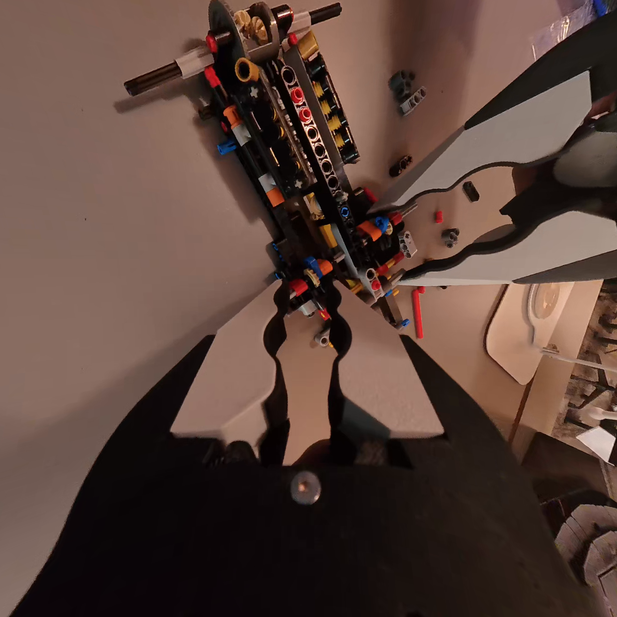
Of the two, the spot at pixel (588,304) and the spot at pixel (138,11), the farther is the spot at pixel (588,304).
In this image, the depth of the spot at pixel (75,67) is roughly 4 in.
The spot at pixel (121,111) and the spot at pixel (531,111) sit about 7 in from each other.
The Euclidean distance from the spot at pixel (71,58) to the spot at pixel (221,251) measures 4 in.
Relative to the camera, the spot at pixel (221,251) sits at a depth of 6 in.
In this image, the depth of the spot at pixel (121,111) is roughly 5 in.
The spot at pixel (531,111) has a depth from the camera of 4 in.
